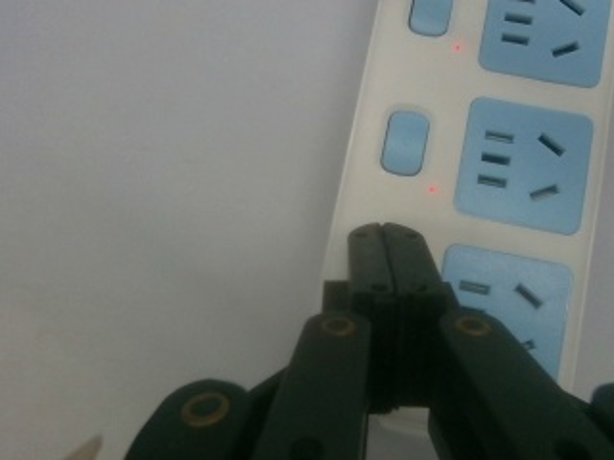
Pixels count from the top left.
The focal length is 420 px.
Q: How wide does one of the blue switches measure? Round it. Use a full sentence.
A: The true width of one of the blue switches is 1 cm.
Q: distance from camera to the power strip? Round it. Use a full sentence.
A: The distance from the camera to the power strip is 12 cm.
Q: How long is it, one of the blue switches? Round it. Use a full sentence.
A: The estimate for the length of one of the blue switches is 2 cm.
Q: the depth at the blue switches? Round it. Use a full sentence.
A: In camera coordinates, the blue switches have a depth of 12 cm.
